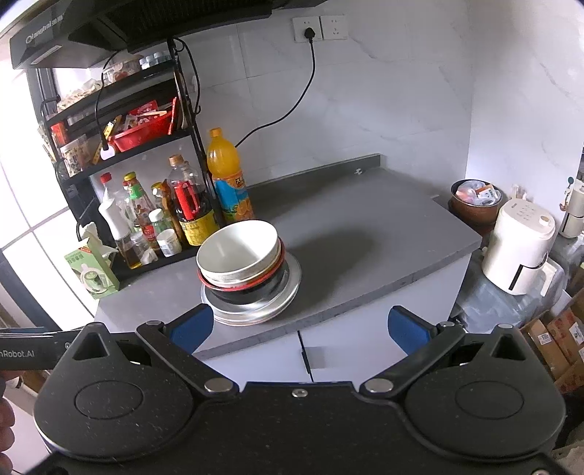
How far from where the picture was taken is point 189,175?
2.009 ft

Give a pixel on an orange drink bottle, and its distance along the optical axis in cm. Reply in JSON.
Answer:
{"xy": [228, 183], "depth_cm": 64.3}

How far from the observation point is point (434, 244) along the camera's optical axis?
0.588m

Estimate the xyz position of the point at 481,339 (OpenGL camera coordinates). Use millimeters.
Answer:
(59, -32, -71)

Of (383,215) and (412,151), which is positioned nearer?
(383,215)

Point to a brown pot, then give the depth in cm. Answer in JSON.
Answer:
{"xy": [475, 201], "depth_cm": 91.0}

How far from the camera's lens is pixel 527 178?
802 millimetres

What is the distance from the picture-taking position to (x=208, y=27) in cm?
52.3

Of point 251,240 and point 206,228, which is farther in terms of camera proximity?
point 206,228

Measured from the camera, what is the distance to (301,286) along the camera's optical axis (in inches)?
21.71

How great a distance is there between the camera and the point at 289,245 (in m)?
0.661

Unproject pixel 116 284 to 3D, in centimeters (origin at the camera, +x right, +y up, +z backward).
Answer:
(-50.3, -11.3, -61.0)

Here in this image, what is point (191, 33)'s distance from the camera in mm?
532

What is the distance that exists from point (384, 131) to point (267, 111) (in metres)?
0.435

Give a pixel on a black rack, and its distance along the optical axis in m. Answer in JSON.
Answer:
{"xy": [129, 155], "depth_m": 0.530}

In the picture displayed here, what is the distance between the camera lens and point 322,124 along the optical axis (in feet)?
2.688

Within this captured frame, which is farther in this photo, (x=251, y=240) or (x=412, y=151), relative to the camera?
(x=412, y=151)

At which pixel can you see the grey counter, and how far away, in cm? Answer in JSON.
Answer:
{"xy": [365, 234], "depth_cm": 65.4}

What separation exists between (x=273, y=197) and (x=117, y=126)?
524 mm

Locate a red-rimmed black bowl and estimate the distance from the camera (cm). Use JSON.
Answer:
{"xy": [256, 287], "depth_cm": 45.4}

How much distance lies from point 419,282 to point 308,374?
0.344 m

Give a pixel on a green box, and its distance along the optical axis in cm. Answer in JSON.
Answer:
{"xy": [91, 270], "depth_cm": 54.8}
